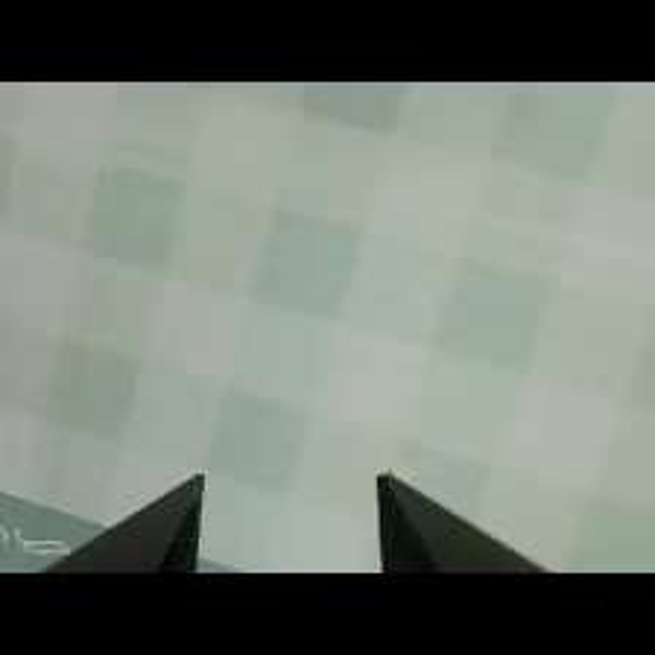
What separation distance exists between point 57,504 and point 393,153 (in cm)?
21.9

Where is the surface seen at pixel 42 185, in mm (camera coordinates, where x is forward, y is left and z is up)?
(302, 109, 80)

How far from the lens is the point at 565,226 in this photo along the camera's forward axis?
0.271 meters

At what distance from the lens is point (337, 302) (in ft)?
0.940

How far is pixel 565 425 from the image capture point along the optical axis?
27.7 centimetres

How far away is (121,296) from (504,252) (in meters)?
0.166

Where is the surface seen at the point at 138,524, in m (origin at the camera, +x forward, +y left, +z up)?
(0.154, 0.033, -0.037)

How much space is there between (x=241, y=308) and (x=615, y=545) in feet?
0.606

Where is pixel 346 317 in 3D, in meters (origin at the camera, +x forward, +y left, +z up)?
(0.286, -0.027, 0.020)

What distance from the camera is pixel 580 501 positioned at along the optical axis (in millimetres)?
278

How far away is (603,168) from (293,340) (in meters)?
0.142

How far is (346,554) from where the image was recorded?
29.5 centimetres

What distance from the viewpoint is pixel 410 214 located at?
27.9cm

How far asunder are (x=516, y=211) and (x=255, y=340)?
4.74 inches

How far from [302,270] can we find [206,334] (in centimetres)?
5.1

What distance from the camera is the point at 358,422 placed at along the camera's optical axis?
0.289 metres

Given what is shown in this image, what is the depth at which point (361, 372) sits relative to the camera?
0.288 meters

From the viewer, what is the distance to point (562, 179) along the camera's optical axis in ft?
0.884
